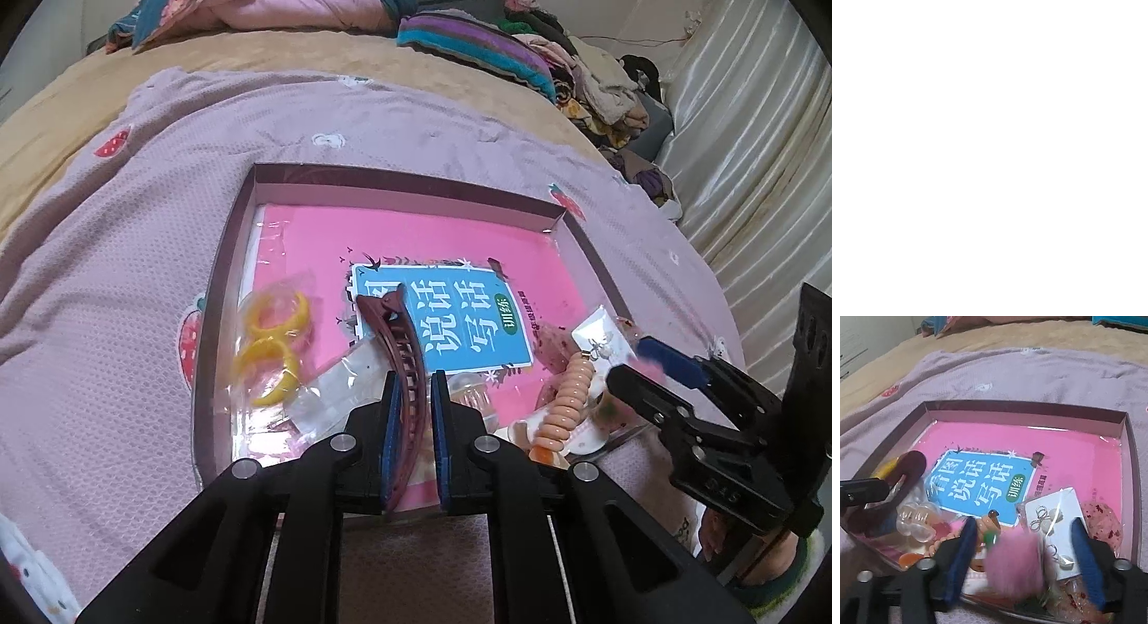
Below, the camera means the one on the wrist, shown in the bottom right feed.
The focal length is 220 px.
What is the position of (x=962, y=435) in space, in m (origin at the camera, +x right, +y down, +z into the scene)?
(-0.045, -0.048, 0.301)

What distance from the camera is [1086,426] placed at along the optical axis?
0.25 meters

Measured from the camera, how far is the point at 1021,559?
0.386 feet

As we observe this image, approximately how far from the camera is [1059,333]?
0.65m

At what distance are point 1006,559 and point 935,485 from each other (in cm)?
14.7

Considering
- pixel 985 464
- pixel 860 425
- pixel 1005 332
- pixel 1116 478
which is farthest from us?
pixel 1005 332

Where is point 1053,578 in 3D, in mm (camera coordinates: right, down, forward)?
(35, 67, 117)

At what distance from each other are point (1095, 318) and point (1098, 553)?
107.4 cm

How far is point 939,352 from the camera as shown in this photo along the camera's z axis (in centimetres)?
61.0

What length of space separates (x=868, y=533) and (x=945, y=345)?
3.003ft

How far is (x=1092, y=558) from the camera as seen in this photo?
7.6 cm

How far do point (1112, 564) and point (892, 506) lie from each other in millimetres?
186

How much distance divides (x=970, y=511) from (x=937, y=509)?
35 millimetres

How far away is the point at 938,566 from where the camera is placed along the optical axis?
0.08 m

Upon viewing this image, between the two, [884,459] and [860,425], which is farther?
[860,425]

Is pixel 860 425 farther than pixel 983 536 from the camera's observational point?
Yes

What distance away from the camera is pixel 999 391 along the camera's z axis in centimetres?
35.7

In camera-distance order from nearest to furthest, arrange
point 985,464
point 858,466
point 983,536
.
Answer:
point 983,536
point 985,464
point 858,466

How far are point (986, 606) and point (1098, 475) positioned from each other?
0.17m

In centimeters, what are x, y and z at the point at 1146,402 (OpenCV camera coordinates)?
(24.1, -11.0, 27.1)

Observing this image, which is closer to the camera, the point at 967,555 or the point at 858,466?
the point at 967,555

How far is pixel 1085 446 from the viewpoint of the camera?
237 millimetres

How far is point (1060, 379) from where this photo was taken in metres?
0.36
